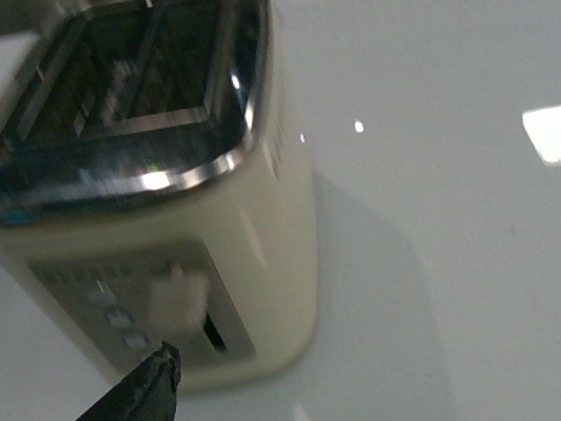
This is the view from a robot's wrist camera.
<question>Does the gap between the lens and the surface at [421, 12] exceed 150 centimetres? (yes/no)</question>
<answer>no</answer>
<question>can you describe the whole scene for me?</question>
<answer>a cream toaster with a shiny metal top sits on a plain, pale surface, with its lever and a few round buttons on a grey panel at the front. the photo is a bit blurry, and a dark gripper tip pokes in at the bottom. there's a soft shadow to the right of the toaster and some bright light reflecting off the surface.</answer>
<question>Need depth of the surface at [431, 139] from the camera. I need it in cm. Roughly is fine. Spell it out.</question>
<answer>fifty-three centimetres</answer>
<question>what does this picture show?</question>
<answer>it shows a slightly blurry close-up of a cream toaster with a shiny metal top on a pale surface.</answer>
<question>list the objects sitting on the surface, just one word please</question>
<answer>toaster</answer>
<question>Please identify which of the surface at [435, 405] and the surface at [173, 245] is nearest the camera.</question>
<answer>the surface at [173, 245]</answer>
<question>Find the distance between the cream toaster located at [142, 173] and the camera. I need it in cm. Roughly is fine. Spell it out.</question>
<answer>twenty-five centimetres</answer>
